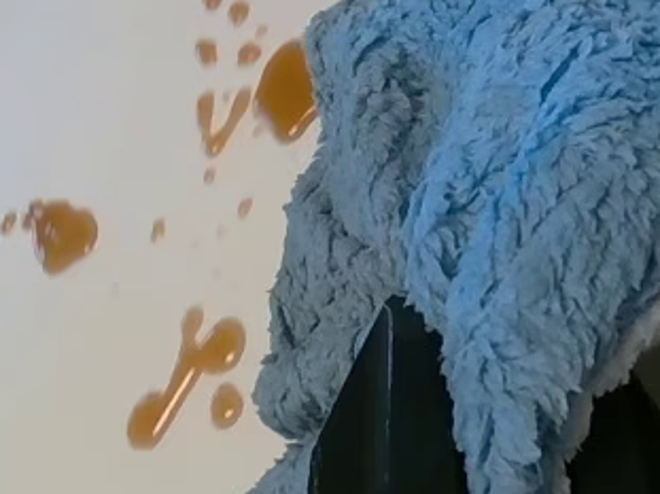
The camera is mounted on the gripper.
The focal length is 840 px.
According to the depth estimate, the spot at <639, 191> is 86 mm from the camera.
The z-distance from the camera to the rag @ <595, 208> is 87 mm.
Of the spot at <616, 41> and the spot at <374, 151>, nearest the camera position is the spot at <616, 41>.
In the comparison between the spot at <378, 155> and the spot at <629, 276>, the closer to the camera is the spot at <629, 276>.
